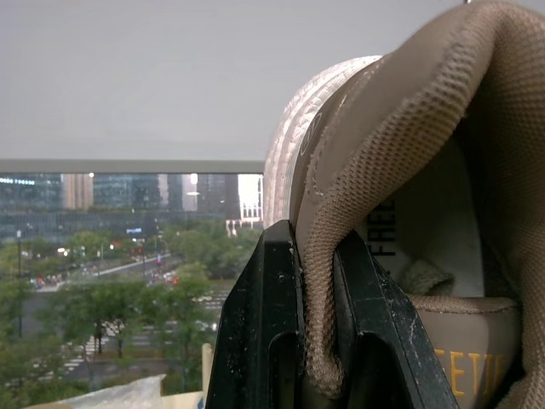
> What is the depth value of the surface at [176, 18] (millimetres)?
807mm.
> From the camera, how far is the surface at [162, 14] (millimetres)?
802mm.
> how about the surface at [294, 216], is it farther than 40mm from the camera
Yes.
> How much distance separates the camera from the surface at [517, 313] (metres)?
0.082m.
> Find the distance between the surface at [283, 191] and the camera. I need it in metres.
0.110m.
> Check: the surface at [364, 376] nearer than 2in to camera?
No.
